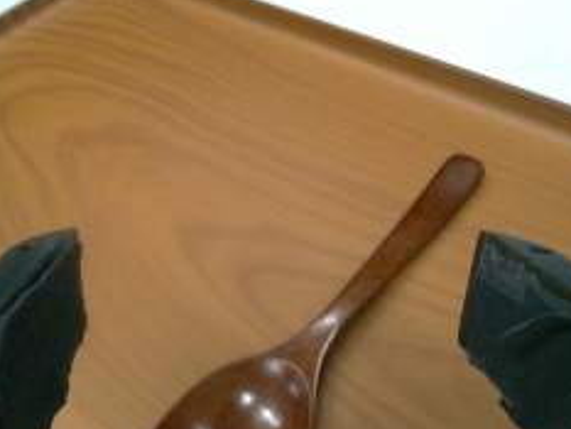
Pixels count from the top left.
[request] What's the range from the camera to the surface at (118, 153)?
[reply] ~25.9 centimeters
[request] Is the surface at (302, 364) in excess of 8.3 centimeters from the lens?
[reply] Yes
[request] Compare the depth of the surface at (13, 153) and the spoon at pixel (290, 376); which is closer to the camera?
[reply] The spoon at pixel (290, 376)
[request] How far does the surface at (341, 60) lie from the point of view of this shot?
[reply] ~29.1 centimeters
